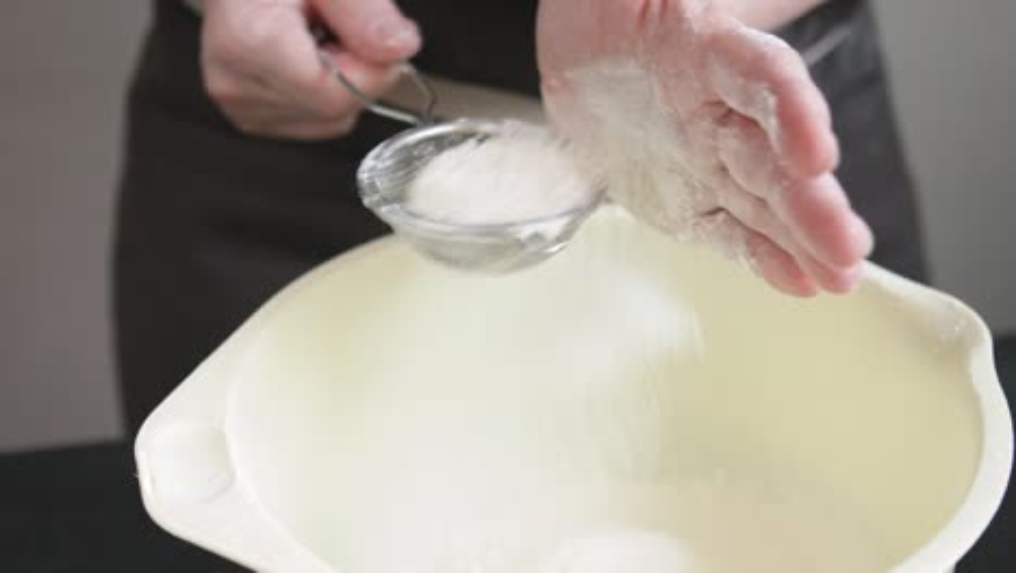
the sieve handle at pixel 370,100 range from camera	90.3cm
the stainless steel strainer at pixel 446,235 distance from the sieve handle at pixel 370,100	12.3cm
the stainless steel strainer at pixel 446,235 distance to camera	80.4cm
